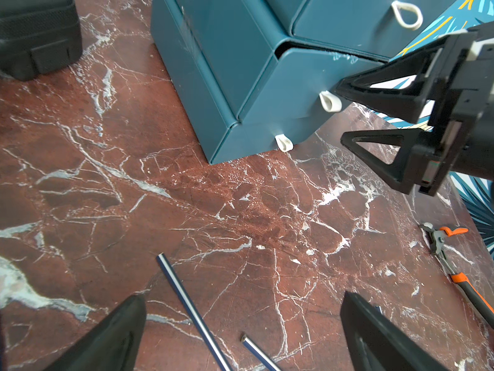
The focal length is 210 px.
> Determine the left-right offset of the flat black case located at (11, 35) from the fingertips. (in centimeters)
Estimate: 18 cm left.
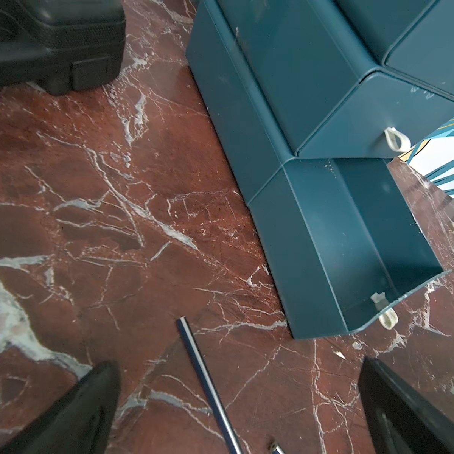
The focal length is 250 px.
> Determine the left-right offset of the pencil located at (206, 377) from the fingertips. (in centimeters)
Estimate: 2 cm left.
